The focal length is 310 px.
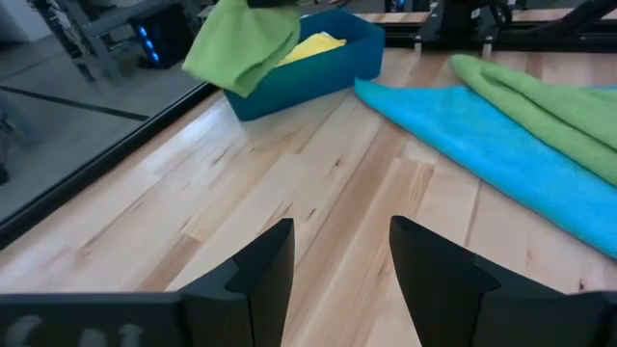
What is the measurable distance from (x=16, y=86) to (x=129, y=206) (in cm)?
446.1

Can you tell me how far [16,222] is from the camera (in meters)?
0.36

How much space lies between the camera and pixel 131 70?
10.697 feet

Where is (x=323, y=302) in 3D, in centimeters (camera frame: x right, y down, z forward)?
(0.9, 9.8, 24.2)

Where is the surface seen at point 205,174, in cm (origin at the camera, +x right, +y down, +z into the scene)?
(-13.1, -0.2, 38.7)

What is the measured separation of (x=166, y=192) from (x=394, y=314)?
29.0 cm

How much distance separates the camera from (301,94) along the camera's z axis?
0.47 meters

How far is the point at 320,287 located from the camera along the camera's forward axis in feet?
0.82

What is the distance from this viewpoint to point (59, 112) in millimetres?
2801

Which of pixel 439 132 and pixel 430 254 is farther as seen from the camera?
pixel 439 132

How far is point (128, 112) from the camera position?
255.8cm

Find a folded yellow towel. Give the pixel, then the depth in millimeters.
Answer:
(308,45), 539 millimeters

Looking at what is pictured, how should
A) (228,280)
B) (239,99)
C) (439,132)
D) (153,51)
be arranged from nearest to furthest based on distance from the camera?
(228,280)
(439,132)
(239,99)
(153,51)

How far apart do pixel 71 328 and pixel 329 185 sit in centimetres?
30.5

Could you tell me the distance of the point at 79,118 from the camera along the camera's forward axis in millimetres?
2637

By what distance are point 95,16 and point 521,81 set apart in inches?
135.84

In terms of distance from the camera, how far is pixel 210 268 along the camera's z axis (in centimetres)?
28.3

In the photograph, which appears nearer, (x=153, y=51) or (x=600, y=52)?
(x=600, y=52)
